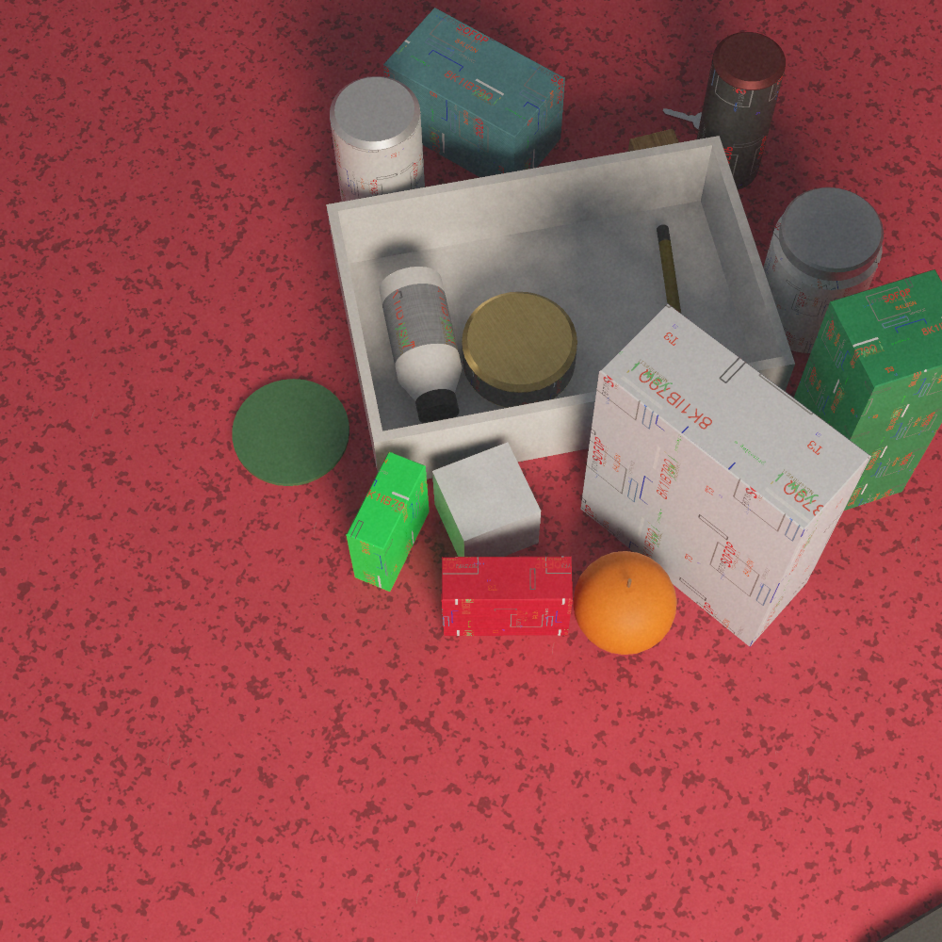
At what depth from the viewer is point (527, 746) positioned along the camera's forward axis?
1.074 m

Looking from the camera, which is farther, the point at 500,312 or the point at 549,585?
the point at 500,312

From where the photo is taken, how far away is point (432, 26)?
48.76 inches

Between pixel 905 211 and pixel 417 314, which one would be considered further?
pixel 905 211

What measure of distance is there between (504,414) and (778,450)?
0.228 m

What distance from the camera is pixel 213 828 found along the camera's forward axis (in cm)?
105.2

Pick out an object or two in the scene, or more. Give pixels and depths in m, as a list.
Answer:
- bottle (422, 340): 1.150 m
- can (742, 100): 1.156 m

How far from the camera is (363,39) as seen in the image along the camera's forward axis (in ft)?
4.370

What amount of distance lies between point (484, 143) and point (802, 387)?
327mm

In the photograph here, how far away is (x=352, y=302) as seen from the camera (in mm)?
1136

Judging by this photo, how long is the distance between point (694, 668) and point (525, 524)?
0.505 ft

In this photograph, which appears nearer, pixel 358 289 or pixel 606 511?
pixel 606 511

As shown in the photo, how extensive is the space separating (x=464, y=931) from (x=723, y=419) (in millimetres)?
370

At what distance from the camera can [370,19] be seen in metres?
1.341

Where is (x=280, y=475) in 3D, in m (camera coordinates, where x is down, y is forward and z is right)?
(0.003, 1.157, -0.139)

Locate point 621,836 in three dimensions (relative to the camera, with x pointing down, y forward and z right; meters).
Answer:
(0.241, 1.048, 0.099)

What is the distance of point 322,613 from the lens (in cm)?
111.6

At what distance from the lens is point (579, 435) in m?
1.146
